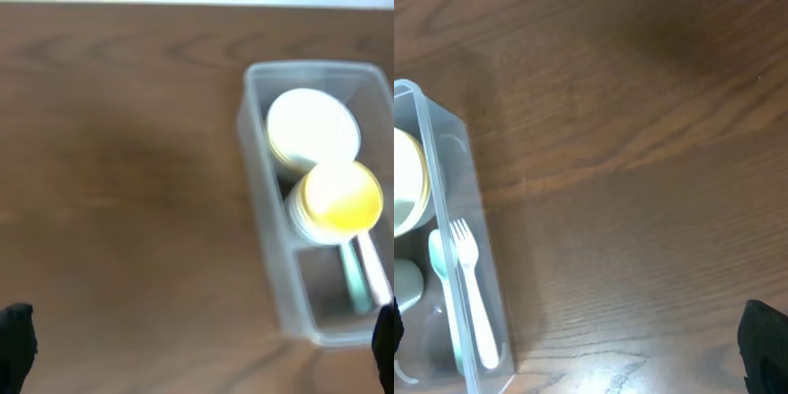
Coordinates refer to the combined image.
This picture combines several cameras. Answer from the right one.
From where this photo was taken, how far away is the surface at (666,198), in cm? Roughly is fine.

about 35 cm

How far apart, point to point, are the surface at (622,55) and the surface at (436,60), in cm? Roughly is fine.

about 22 cm

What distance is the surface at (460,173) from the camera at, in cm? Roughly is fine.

about 38 cm

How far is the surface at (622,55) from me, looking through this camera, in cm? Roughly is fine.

about 37 cm

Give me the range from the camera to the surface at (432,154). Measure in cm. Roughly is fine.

about 29 cm

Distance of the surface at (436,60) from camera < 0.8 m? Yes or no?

yes

